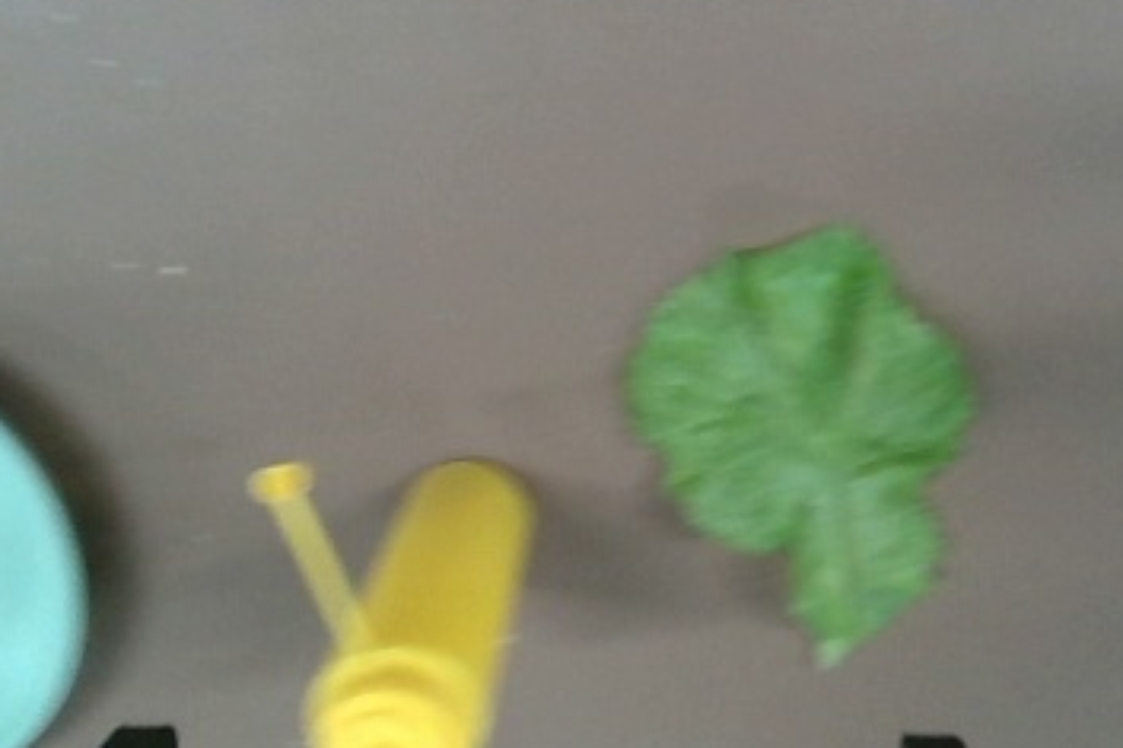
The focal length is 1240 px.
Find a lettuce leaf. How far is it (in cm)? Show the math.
Location: (803, 405)
Edges: (697, 275), (934, 575)
Apparent size = √((934 − 697)² + (575 − 275)²) = 382 px
Physical size ≈ 14.7 cm
Distance from the camera = focal length × physical size ÷ apparent size = 1240 × 14.7 ÷ 382 = 47.7 cm
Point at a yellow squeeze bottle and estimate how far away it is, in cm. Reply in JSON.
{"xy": [402, 705], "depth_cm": 32.6}
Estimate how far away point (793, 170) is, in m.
0.44
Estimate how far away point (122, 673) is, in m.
0.50
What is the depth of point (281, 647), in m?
0.49
